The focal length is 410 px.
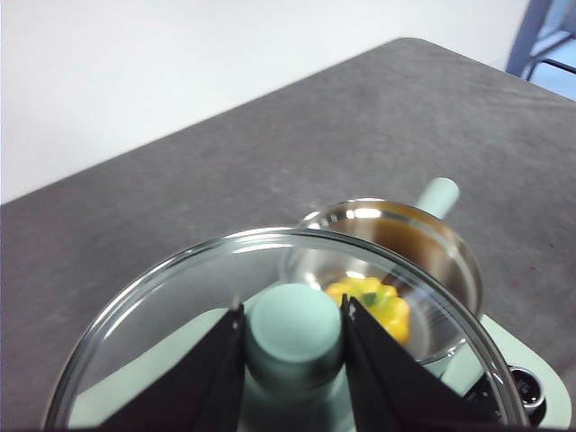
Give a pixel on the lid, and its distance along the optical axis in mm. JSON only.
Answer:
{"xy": [161, 297], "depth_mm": 171}

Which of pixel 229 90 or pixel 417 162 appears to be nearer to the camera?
pixel 417 162

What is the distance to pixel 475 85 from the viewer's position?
0.81m

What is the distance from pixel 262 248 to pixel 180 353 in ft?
0.18

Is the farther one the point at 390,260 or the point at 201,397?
the point at 390,260

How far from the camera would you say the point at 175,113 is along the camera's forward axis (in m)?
0.68

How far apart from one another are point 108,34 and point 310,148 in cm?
32.5

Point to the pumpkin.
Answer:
[374, 304]

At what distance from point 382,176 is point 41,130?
480 millimetres

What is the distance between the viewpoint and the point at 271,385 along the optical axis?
0.359ft

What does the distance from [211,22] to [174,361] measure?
1.958ft

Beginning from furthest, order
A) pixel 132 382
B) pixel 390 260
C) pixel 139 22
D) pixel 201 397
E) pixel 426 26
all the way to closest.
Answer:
pixel 426 26 → pixel 139 22 → pixel 390 260 → pixel 132 382 → pixel 201 397

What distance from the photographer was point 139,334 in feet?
0.53

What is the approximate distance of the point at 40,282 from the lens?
1.575 feet

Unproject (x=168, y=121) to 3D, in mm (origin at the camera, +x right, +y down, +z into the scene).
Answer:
(-209, -157, 679)

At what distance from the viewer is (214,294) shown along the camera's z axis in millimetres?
176

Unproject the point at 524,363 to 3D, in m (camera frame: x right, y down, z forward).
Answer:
(0.199, 0.127, 0.356)

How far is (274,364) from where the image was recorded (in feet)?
0.35

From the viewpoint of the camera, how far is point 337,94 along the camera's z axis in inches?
30.99
